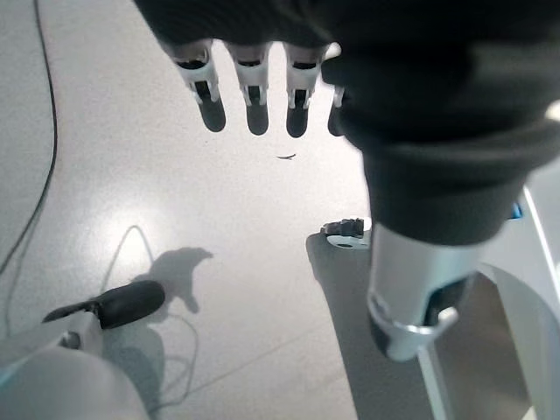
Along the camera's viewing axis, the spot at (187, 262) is 53 cm out.
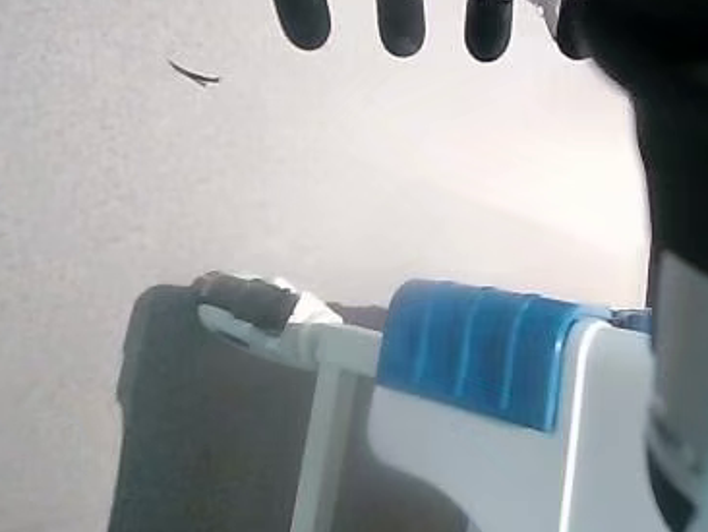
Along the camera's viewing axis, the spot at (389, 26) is 20 cm out.
